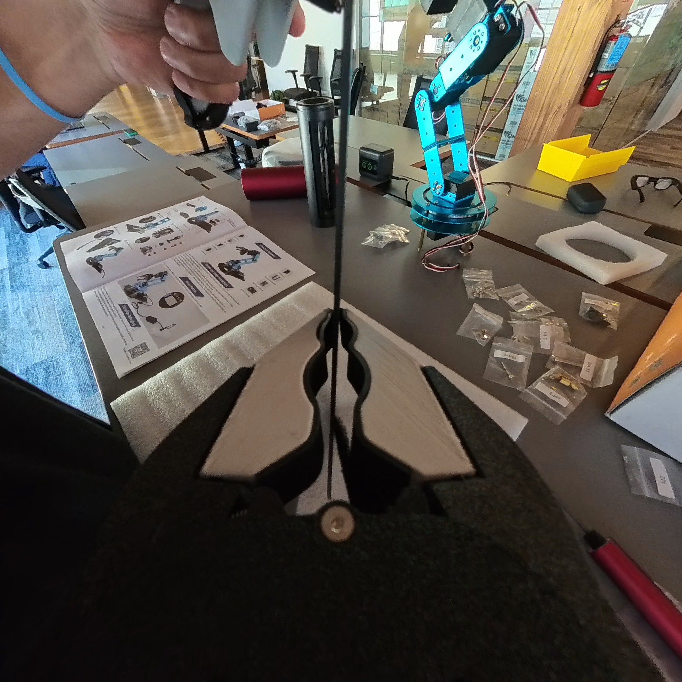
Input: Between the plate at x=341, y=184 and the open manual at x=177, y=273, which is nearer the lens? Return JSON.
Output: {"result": "plate"}
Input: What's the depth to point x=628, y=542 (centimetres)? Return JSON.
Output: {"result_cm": 20.8}
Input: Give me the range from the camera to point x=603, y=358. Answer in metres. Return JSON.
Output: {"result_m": 0.315}
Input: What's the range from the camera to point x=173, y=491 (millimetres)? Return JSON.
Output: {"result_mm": 60}
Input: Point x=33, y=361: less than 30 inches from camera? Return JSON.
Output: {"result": false}
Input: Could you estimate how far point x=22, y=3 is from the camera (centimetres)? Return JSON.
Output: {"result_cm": 19.1}
